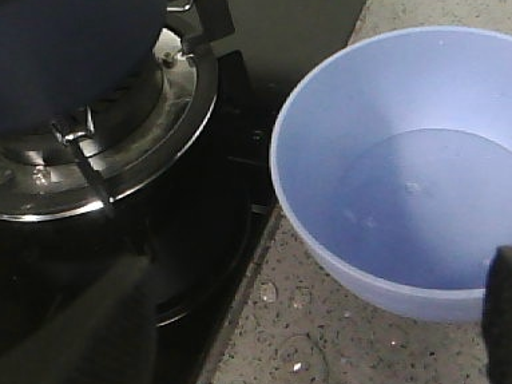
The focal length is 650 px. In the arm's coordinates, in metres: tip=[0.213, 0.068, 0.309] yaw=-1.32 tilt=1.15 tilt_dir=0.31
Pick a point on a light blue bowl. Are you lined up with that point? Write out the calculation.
Light blue bowl: at (449, 169)
Spot straight below the gripper: below the image
Gap right in the image ≈ 0.047 m
Gap up in the image ≈ 0.166 m
Image right, in the arm's axes = (cos(yaw), sin(yaw)) = (cos(-1.32), sin(-1.32)) = (0.248, -0.969)
Image up, in the arm's axes = (-sin(yaw), cos(yaw)) = (0.969, 0.248)
Move = gap right × image right + gap up × image up = 0.047 × (0.248, -0.969) + 0.166 × (0.969, 0.248) = (0.173, -0.004) m
New position = tip + move = (0.213, 0.068) + (0.173, -0.004) = (0.386, 0.064) m
Length of the move = √(0.173² + (-0.004)²) = 0.173 m
Lined up (within 0.02 m)? 0.173 ≥ 0.02, so no
